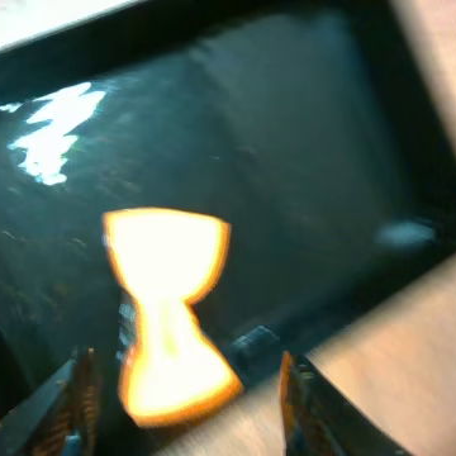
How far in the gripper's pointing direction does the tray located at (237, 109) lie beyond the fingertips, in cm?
The forward offset of the tray located at (237, 109) from the gripper's fingertips along the tool axis is 17.6 cm.

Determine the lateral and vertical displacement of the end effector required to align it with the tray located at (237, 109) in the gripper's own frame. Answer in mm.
Aligning the claw with the tray located at (237, 109) in the gripper frame takes 28 mm to the right and 29 mm up.

